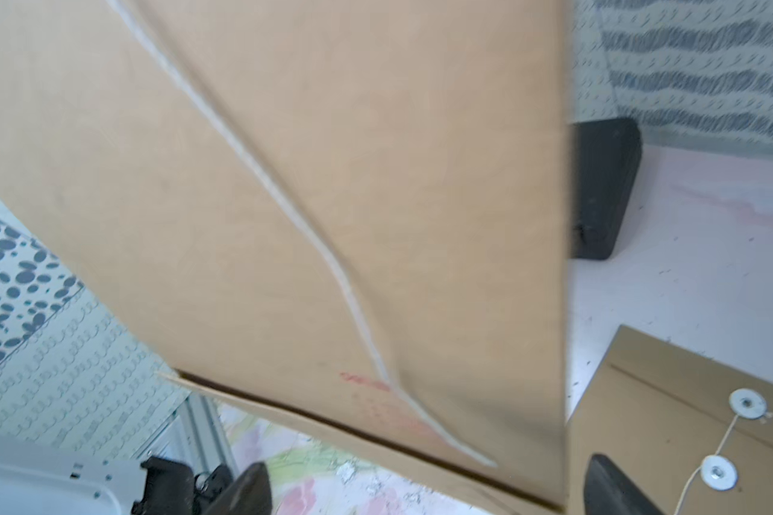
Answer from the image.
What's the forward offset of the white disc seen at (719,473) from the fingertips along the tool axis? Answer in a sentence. Counting only the direction the gripper points, the white disc seen at (719,473) is ahead of the jaw tips by 6.2 in.
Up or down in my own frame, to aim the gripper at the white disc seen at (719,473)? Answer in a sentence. In the tool frame, pointing straight at the white disc seen at (719,473) requires the gripper to move down.
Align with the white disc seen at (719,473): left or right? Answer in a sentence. Compared with the jaws, the white disc seen at (719,473) is off to the right.
